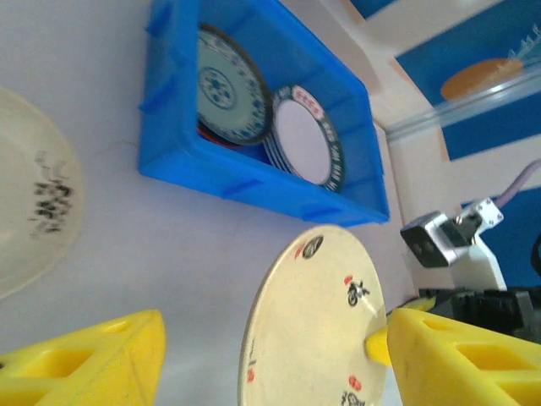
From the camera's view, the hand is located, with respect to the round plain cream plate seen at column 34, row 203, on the right.
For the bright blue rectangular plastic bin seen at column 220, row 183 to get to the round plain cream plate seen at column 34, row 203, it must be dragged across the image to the left.
